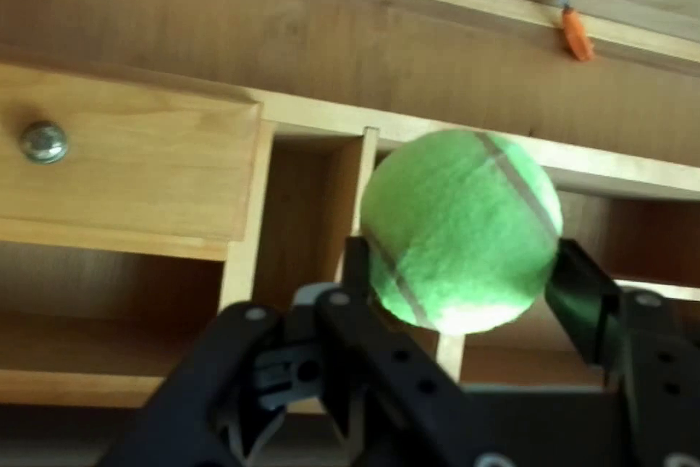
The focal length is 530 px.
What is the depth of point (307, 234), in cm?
46.7
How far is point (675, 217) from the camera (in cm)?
50.9
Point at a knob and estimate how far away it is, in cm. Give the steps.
Location: (43, 142)
Opposite edges: (43, 121), (43, 164)
Apparent span = 164 - 121 = 43 px
Real span: about 2.3 cm
Depth = focal length * real span / apparent span = 530 * 2.3 / 43 = 28.3 cm
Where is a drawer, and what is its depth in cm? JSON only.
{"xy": [138, 155], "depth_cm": 29.7}
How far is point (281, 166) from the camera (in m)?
0.459
